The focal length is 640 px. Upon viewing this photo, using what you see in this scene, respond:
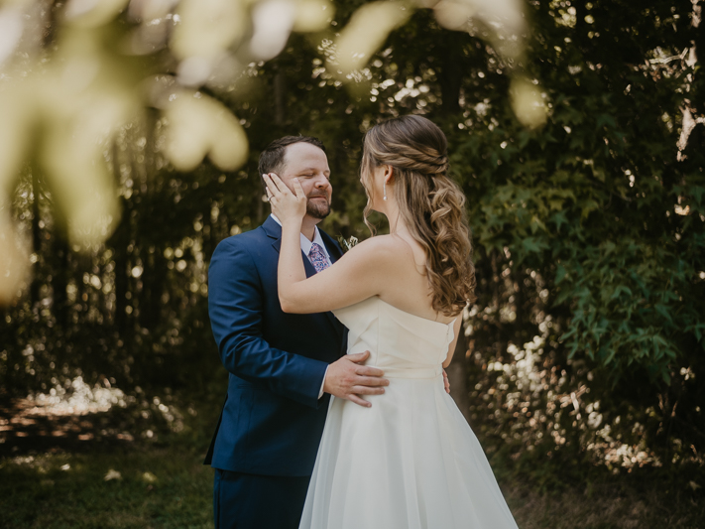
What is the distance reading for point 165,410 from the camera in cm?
720

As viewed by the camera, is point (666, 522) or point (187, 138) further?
point (666, 522)

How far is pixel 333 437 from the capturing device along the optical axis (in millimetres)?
2099

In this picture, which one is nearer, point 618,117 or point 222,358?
point 222,358

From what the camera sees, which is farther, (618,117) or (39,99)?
(618,117)

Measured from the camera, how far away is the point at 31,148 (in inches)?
84.4

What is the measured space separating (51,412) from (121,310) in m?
1.64

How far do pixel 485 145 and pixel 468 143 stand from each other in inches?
6.0

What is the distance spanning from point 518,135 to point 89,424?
5590 mm

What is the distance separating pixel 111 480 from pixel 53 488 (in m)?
0.44

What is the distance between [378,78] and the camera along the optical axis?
14.0 ft

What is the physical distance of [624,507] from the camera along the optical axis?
4460mm

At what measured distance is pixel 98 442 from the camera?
21.0 feet

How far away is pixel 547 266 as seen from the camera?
4.72 m

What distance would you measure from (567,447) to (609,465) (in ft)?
1.08

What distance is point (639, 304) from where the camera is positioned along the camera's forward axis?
3.79 metres

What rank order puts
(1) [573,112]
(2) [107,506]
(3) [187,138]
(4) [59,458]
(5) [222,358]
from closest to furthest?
1. (5) [222,358]
2. (3) [187,138]
3. (1) [573,112]
4. (2) [107,506]
5. (4) [59,458]

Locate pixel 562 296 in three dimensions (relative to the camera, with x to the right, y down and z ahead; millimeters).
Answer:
(1292, 195, 3917)

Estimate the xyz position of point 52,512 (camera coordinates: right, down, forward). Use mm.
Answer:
(-2118, 1747, 4473)

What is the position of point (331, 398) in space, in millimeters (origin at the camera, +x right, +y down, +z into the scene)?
(-72, 463, 2199)

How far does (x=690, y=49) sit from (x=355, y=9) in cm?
223

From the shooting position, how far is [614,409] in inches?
196

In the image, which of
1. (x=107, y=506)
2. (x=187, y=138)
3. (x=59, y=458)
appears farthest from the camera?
(x=59, y=458)
